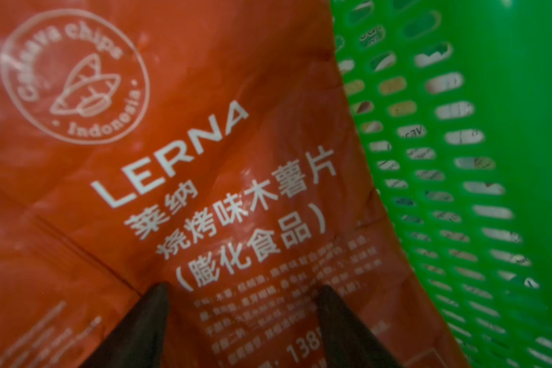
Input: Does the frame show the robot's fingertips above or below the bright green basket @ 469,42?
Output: below
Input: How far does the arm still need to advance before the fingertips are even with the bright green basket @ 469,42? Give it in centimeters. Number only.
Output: 0.5
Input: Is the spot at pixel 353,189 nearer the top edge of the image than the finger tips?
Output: yes
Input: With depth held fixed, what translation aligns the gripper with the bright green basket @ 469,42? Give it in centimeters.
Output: 5.7 right / 8.5 up
